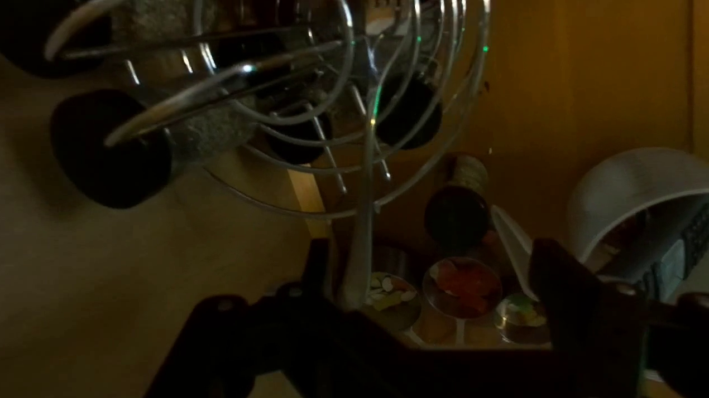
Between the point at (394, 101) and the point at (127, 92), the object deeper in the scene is the point at (394, 101).
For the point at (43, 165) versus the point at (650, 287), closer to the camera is the point at (43, 165).
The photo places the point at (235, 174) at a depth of 0.29 m.
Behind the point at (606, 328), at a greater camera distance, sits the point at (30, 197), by 0.08 m.
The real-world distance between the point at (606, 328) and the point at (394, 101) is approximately 0.14 m.
